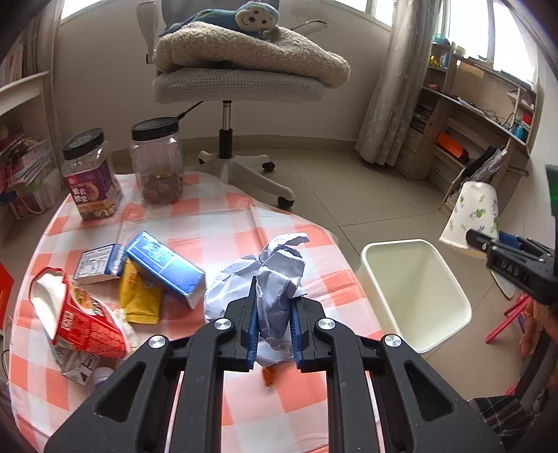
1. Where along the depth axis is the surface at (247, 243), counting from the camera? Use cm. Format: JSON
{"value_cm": 34.7}
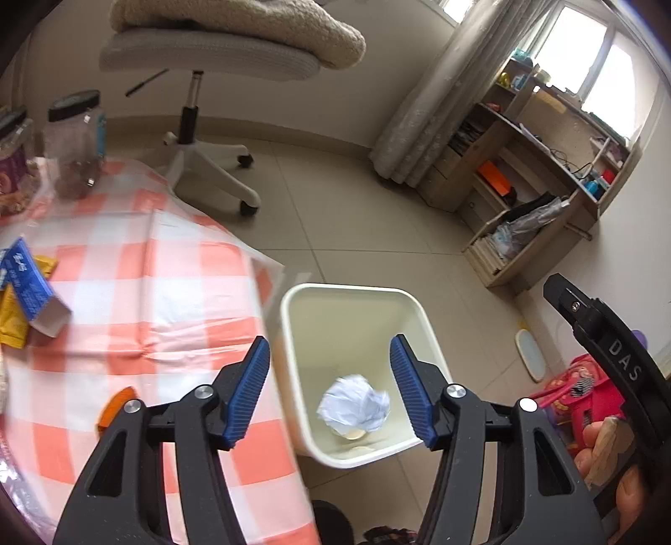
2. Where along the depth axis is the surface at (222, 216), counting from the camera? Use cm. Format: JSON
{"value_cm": 71.4}
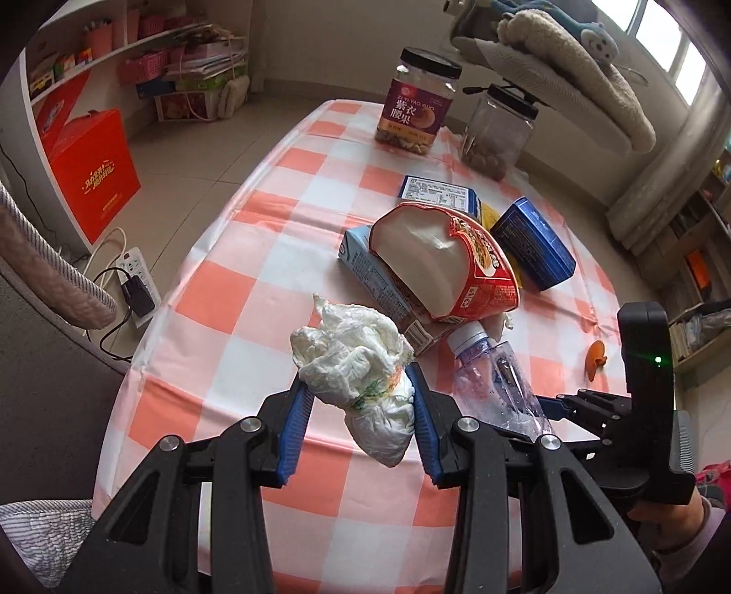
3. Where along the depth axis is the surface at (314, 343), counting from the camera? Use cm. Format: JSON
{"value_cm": 10.4}
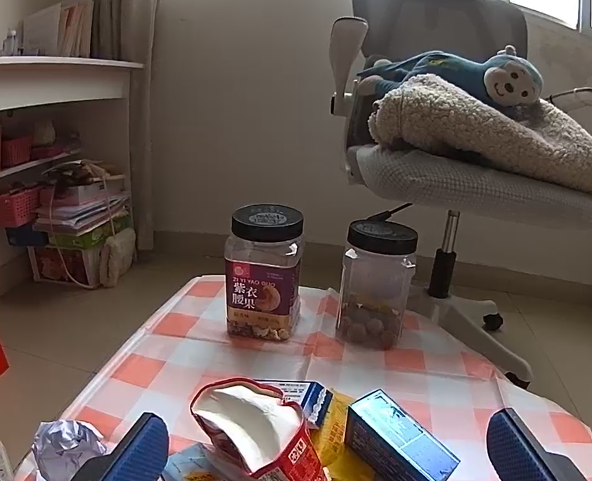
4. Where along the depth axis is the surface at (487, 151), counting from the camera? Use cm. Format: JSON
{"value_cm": 57.0}
